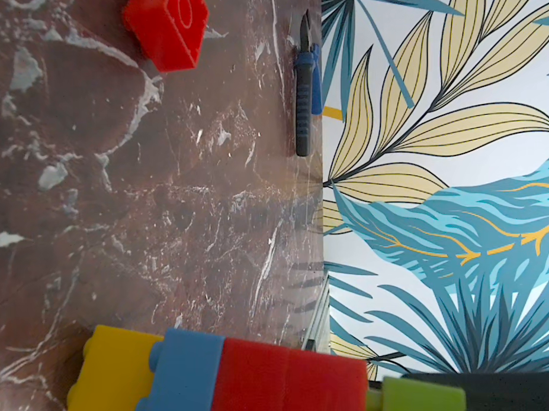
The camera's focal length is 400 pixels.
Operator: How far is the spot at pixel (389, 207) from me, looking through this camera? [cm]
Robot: Roughly 76.7cm
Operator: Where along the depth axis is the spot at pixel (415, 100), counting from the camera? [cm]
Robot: Roughly 71.4cm
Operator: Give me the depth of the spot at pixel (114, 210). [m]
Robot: Roughly 0.157m
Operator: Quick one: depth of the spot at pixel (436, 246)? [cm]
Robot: Roughly 76.3cm
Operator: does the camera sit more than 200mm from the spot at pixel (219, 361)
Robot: No
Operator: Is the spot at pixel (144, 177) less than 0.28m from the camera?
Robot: Yes
